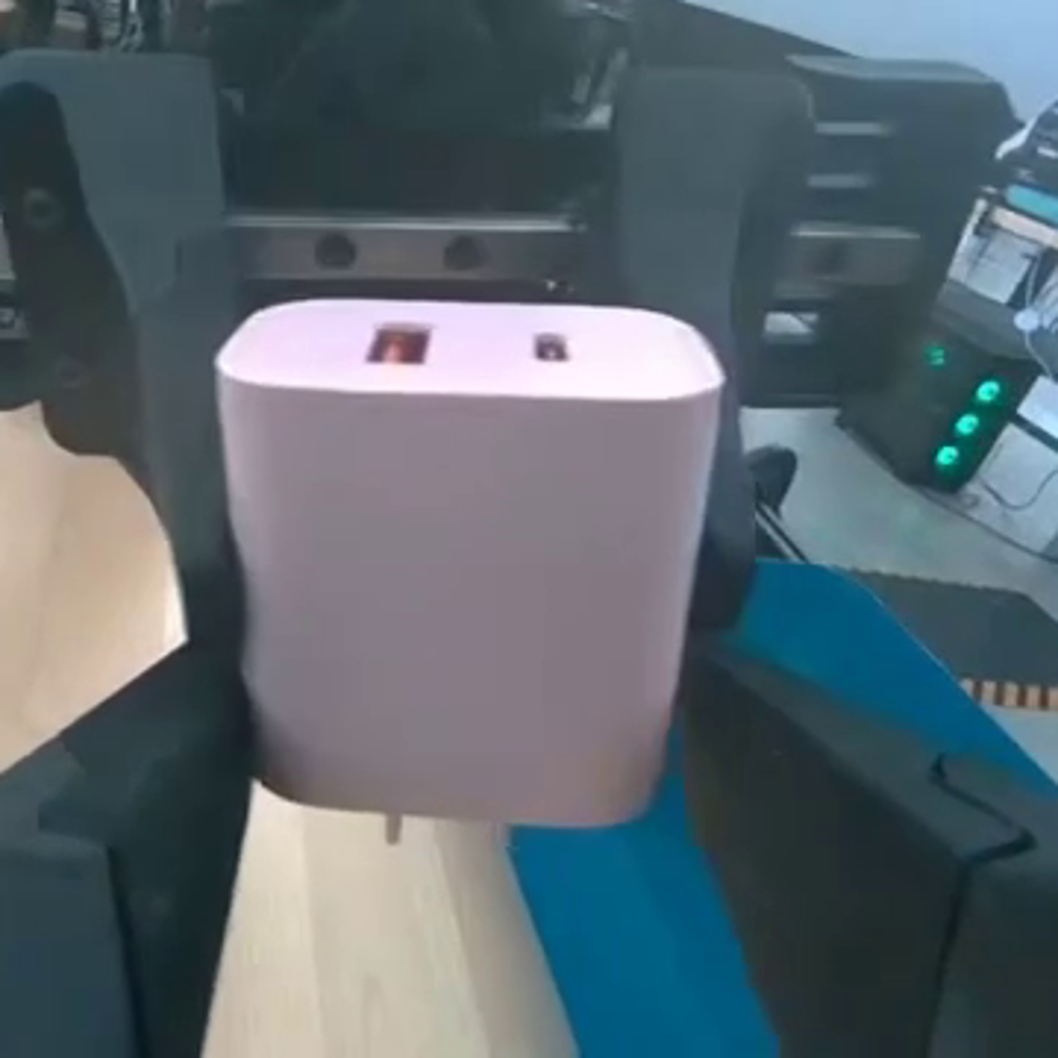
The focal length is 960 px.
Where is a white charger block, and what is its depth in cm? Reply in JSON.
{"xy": [471, 442], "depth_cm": 7.6}
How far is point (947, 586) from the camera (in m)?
2.646
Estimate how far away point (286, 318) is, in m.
0.088
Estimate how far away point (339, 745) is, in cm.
9.0
